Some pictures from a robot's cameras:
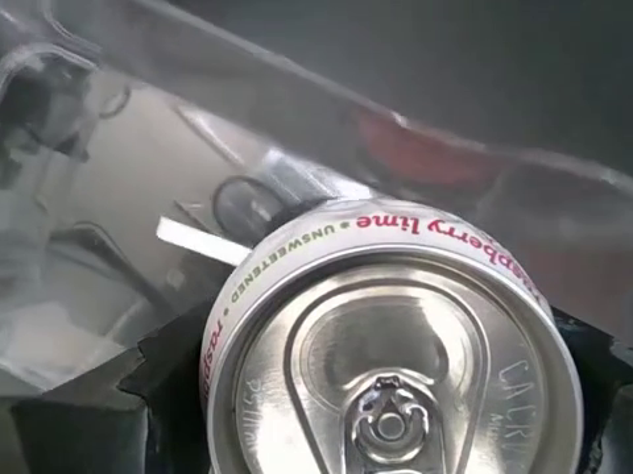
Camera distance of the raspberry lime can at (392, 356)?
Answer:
6.7 cm
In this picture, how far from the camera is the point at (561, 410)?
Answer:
6.4 cm
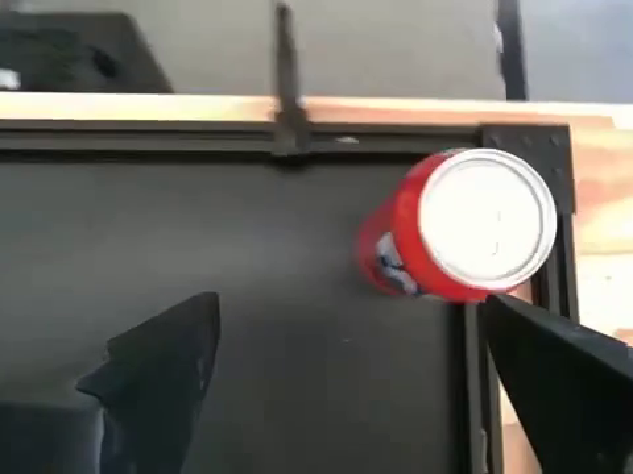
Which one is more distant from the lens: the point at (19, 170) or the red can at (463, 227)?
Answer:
the point at (19, 170)
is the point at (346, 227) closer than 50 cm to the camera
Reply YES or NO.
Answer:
YES
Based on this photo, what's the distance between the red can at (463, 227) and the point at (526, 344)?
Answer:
7.7 cm
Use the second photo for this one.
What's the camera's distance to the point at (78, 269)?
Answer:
26.7 cm
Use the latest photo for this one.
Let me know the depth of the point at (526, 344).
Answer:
8.6 cm
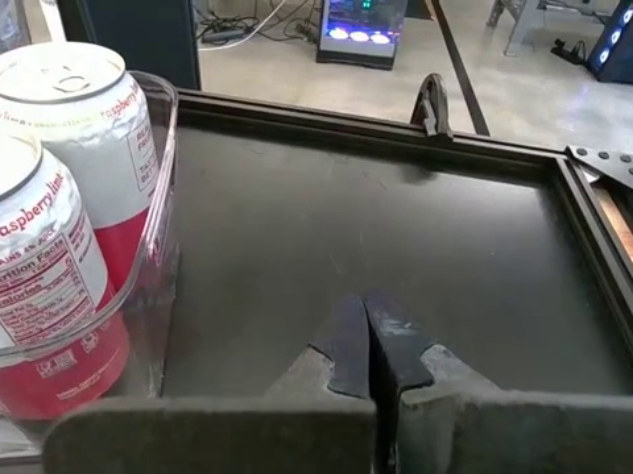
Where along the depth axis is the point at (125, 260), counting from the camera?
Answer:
21.6 cm
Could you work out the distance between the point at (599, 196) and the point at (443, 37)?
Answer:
308.6 cm
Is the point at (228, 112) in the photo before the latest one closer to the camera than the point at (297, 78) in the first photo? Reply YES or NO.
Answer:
NO
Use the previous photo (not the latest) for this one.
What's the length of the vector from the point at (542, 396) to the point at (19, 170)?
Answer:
31.3 cm
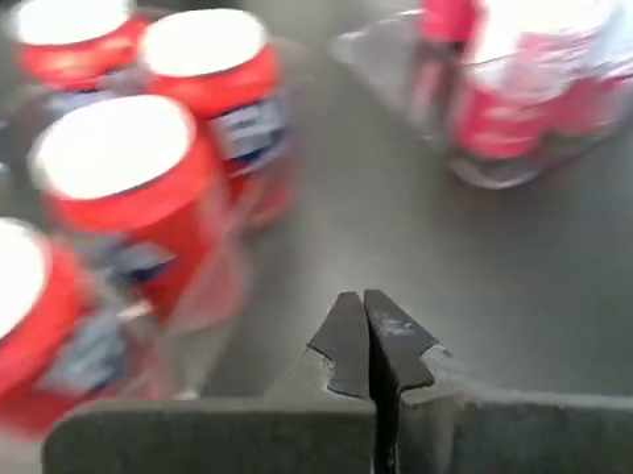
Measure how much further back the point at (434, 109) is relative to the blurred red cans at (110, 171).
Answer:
20.8 cm
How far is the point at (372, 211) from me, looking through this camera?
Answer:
30.3 cm
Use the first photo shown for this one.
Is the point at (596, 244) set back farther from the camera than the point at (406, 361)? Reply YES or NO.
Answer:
YES
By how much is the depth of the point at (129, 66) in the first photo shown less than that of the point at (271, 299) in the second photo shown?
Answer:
8.7 cm
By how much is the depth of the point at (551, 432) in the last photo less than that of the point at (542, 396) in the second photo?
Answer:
4.8 cm
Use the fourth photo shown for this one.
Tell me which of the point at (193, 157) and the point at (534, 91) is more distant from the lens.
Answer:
the point at (534, 91)
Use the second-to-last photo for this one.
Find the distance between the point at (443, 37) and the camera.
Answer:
303.8 cm
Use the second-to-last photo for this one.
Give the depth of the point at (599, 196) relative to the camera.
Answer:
36.1 cm
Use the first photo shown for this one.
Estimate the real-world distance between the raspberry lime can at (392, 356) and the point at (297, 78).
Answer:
15.0 cm
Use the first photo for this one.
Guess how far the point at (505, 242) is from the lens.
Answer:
18.4 cm
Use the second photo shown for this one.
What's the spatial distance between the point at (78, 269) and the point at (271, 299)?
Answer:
12.3 cm
